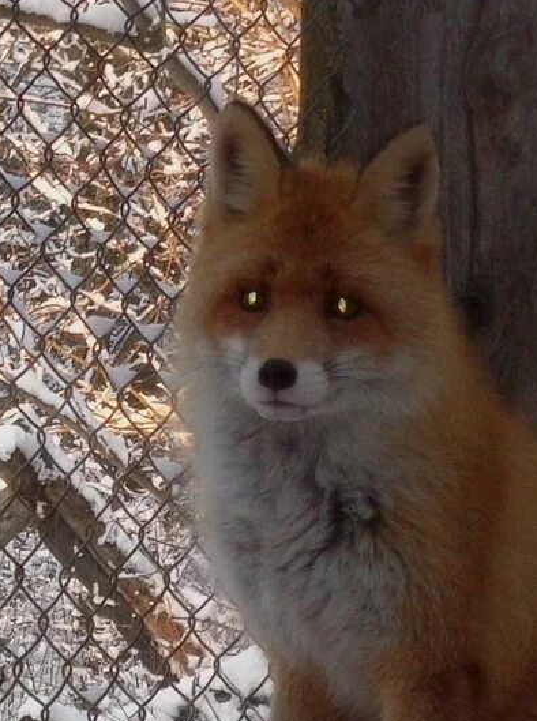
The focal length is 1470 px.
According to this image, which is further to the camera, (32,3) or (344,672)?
(32,3)

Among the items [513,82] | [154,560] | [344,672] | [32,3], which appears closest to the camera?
[344,672]

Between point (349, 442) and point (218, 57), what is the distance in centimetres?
311

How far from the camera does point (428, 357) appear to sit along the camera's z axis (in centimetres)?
231

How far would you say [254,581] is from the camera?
2289 mm

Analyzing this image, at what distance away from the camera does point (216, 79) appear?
14.6 feet

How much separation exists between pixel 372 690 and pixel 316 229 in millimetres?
730

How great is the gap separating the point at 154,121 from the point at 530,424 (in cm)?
241

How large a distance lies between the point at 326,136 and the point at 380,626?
106 centimetres

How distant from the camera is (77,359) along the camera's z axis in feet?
15.7

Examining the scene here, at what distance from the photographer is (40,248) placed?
3216mm

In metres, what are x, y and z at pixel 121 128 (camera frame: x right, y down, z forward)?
(-0.31, -0.48, 3.10)

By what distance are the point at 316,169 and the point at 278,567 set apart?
68 cm

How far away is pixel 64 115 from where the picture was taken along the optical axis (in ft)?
18.3

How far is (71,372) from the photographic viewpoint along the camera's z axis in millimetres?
5120

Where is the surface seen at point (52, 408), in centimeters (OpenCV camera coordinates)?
(-67, 15, 452)

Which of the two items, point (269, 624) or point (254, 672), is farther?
point (254, 672)

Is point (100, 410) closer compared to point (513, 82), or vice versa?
point (513, 82)

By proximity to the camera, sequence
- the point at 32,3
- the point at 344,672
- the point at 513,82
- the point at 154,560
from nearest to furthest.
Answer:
the point at 344,672 < the point at 513,82 < the point at 154,560 < the point at 32,3

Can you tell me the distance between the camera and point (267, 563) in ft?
7.44

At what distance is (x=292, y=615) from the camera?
2235 mm

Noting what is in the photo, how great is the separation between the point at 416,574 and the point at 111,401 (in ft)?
8.27

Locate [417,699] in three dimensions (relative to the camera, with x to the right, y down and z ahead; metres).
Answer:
(0.22, 0.50, 2.13)
